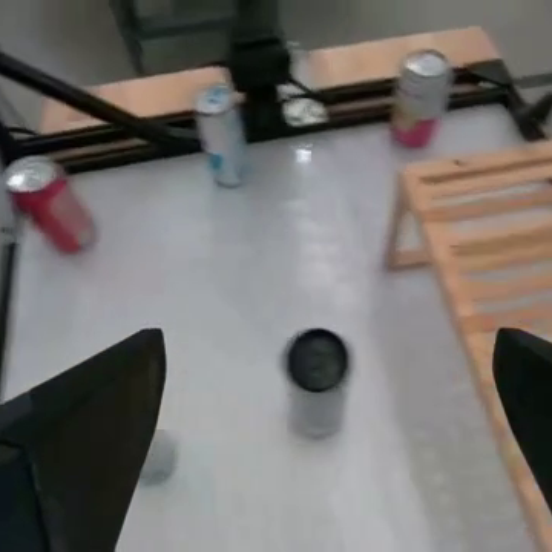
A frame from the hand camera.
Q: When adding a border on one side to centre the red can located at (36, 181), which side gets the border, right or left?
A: left
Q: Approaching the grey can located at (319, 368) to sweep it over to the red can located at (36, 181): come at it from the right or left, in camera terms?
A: right
